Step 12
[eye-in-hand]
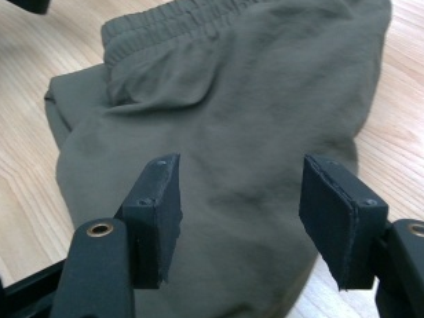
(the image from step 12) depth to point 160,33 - 18.2 centimeters
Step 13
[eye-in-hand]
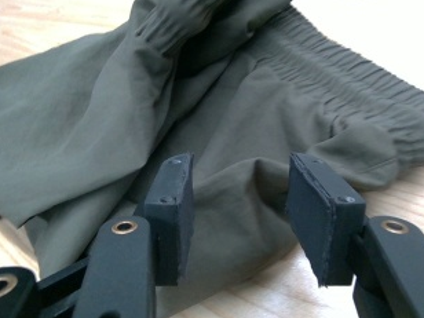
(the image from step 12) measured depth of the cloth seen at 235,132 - 15.3 centimeters
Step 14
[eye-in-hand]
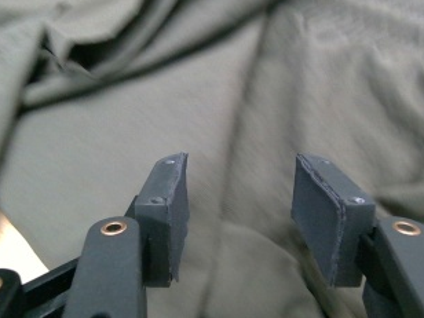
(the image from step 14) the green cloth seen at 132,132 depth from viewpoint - 16.0 centimeters
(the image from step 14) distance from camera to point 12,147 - 16.6 centimeters
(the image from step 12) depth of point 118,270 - 5.5 centimeters
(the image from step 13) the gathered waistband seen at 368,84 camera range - 16.7 centimeters
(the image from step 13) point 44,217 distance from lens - 17.6 centimeters
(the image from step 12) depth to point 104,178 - 15.1 centimeters
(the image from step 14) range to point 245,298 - 9.5 centimeters
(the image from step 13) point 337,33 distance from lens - 23.5 centimeters
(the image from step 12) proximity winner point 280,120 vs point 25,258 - point 280,120
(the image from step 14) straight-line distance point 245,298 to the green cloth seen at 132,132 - 10.2 centimeters
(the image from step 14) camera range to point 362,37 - 17.2 centimeters
